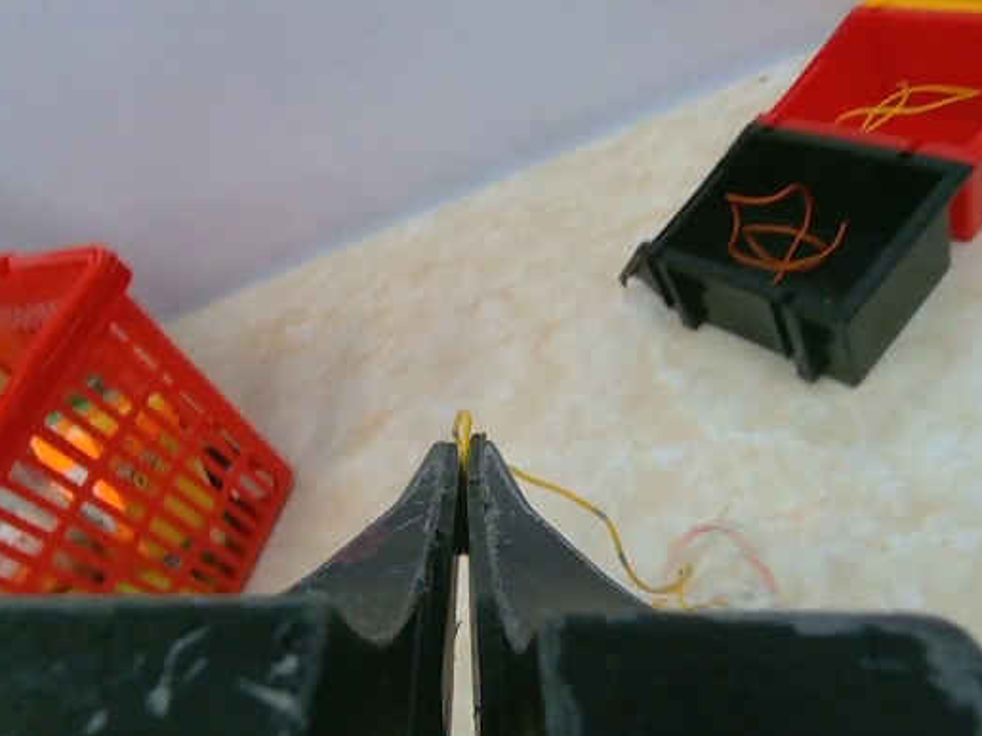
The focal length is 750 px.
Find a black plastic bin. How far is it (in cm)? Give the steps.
Location: (872, 187)
Edge pixels: (700, 188), (929, 292)
Size in the image = sqrt((929 - 700)^2 + (292 - 188)^2) = 252 px
Real size ≈ 16.3 cm
Depth = focal length * real size / size in the image = 750 * 16.3 / 252 = 48.5 cm
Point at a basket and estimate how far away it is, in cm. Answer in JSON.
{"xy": [109, 477], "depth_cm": 45.0}
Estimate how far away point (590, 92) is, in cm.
67.9
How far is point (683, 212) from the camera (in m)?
0.527
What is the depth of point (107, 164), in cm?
72.9
